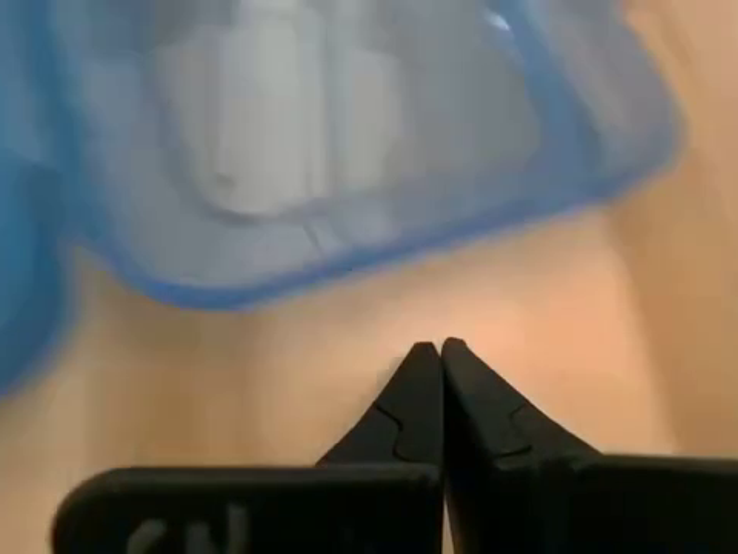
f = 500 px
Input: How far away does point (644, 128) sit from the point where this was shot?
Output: Along the camera's viewing axis, point (644, 128) is 145 mm out.
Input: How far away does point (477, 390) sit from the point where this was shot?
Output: Along the camera's viewing axis, point (477, 390) is 80 mm out.
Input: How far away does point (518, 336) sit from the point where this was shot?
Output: Along the camera's viewing axis, point (518, 336) is 121 mm out.
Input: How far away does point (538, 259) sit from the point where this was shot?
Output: Along the camera's viewing axis, point (538, 259) is 128 mm out.
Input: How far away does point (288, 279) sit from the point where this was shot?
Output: Along the camera's viewing axis, point (288, 279) is 121 mm out.
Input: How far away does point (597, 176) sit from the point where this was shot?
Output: Along the camera's viewing axis, point (597, 176) is 138 mm out.
